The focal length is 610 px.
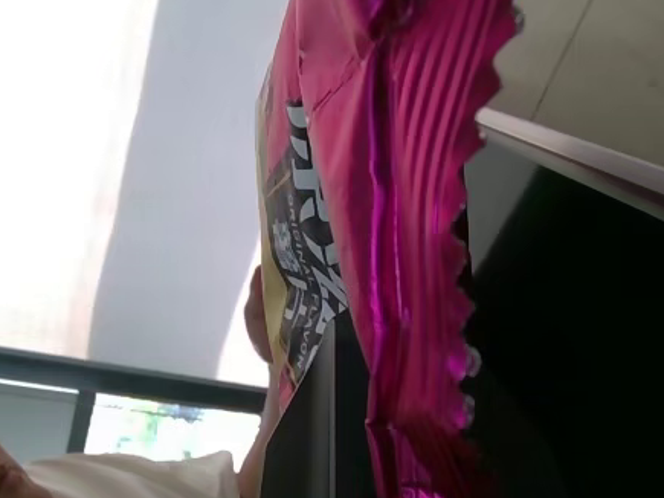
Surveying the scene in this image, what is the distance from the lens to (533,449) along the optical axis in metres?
0.068

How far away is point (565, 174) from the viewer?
177mm

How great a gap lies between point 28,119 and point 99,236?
0.696ft

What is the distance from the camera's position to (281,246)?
13.3 cm

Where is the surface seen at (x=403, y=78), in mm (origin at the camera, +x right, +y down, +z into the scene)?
(7, -18, 63)

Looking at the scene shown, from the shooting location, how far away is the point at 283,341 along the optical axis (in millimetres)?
143

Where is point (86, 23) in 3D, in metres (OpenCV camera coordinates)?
(-0.341, -0.313, 0.828)

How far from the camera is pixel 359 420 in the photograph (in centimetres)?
6.9

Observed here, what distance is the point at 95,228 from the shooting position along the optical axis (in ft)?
3.225

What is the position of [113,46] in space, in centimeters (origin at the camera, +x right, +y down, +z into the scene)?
(-31.0, -28.7, 84.8)

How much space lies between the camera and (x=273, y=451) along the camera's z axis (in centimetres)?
7.1

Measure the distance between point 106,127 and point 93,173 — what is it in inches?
3.11

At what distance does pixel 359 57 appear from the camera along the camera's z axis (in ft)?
0.213

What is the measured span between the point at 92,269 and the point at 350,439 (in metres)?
1.037

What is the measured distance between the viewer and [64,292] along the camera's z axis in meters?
1.030
